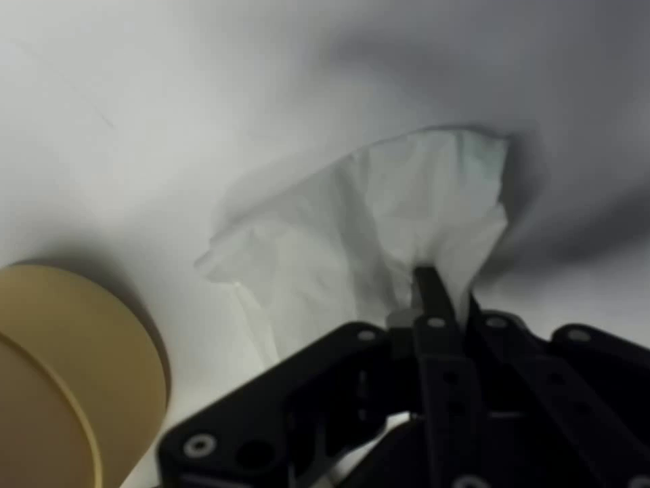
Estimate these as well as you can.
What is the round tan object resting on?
A white surface
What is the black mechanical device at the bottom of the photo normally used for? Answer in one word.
Gripping
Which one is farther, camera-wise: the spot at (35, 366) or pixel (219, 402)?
the spot at (35, 366)
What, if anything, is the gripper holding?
The gripper is holding a thin, crumpled white sheet that looks like a tissue or napkin.
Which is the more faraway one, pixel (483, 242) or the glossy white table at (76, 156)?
the glossy white table at (76, 156)
